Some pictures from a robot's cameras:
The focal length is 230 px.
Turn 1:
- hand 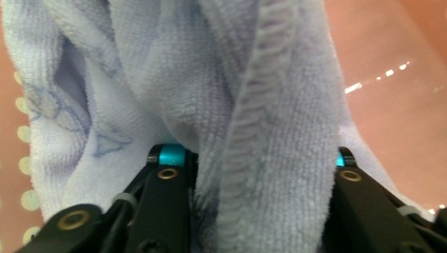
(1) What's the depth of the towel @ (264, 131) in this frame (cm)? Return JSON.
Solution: {"result_cm": 5.9}
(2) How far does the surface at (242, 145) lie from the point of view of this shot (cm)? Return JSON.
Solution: {"result_cm": 6.1}
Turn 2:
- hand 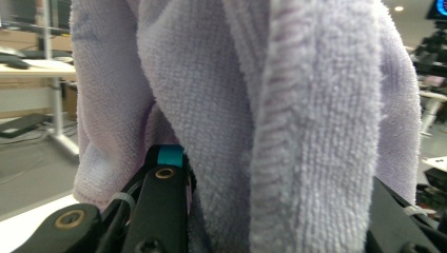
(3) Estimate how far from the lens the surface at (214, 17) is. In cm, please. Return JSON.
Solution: {"result_cm": 6.3}
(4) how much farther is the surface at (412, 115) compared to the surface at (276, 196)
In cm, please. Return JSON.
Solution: {"result_cm": 3.5}
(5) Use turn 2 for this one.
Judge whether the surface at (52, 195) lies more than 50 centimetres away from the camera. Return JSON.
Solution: {"result": true}
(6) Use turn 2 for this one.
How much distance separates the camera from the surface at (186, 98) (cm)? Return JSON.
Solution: {"result_cm": 6.7}
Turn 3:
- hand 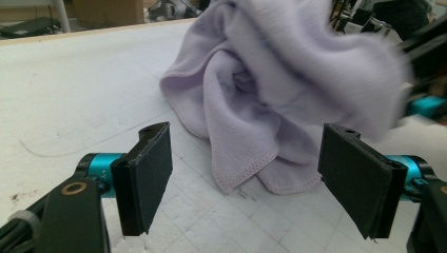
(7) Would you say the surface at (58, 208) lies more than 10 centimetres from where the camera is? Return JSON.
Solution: {"result": false}
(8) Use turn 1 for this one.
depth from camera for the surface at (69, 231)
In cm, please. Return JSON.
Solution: {"result_cm": 5.4}
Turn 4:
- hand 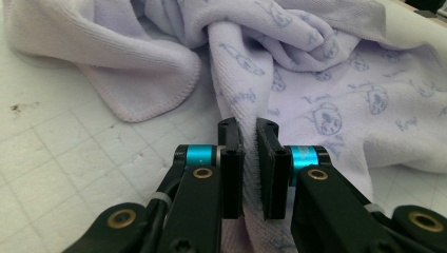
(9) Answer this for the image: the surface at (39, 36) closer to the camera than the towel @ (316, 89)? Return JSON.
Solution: {"result": true}
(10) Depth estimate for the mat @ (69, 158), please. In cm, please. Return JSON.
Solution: {"result_cm": 11.6}
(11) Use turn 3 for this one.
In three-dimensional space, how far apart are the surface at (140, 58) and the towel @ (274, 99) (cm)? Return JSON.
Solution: {"result_cm": 22.7}
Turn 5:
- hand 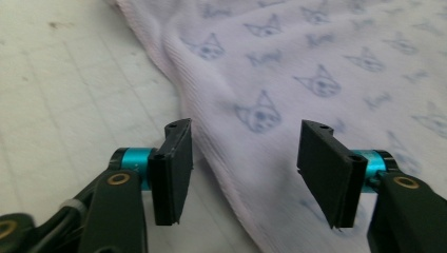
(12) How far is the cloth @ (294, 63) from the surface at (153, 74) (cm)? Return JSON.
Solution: {"result_cm": 9.2}
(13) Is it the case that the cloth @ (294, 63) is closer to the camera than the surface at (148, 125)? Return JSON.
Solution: {"result": false}
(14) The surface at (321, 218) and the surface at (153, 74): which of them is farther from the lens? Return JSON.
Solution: {"result": "surface at (153, 74)"}
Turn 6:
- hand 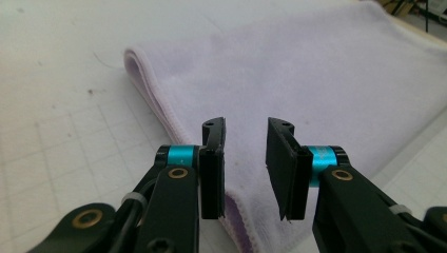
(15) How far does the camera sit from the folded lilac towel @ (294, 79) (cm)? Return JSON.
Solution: {"result_cm": 22.4}
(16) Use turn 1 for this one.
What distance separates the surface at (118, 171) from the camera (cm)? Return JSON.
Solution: {"result_cm": 9.6}
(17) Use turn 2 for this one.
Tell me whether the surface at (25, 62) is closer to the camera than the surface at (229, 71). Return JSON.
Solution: {"result": false}
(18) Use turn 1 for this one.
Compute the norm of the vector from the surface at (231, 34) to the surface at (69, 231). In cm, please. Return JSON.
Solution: {"result_cm": 6.2}
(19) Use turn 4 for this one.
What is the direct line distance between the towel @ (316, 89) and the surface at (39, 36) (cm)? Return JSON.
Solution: {"result_cm": 18.8}
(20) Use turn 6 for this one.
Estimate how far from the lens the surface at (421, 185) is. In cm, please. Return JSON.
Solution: {"result_cm": 17.5}
